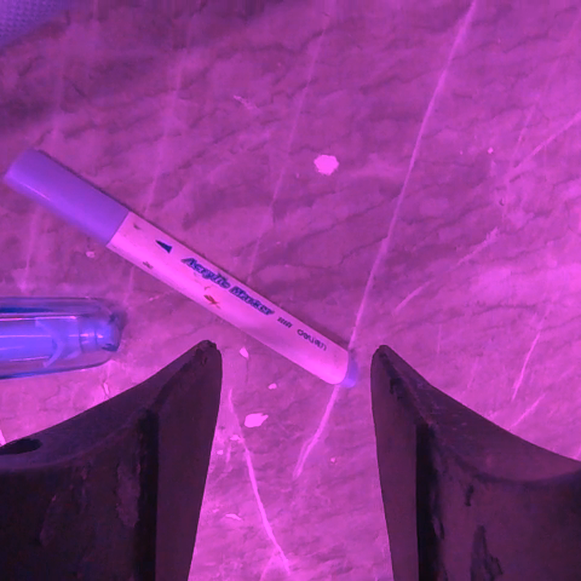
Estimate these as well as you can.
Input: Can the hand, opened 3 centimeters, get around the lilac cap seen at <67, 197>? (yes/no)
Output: yes
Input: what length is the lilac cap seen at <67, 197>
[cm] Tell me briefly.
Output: 3.1 centimeters or so.
